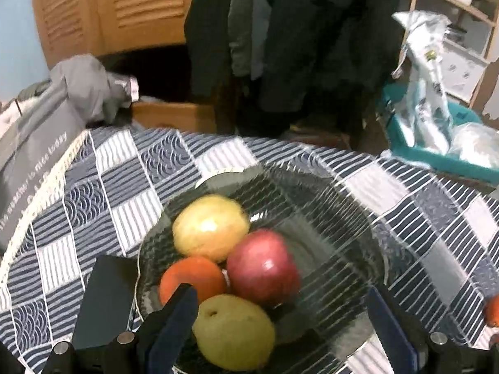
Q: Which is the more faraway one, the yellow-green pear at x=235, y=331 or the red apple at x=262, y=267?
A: red apple
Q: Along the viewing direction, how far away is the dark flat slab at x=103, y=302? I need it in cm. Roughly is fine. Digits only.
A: 22
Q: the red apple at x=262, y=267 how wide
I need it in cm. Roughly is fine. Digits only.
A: 6
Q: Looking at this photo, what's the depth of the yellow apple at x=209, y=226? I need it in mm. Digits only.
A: 236
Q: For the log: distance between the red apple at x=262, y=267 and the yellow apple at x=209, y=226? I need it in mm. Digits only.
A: 70
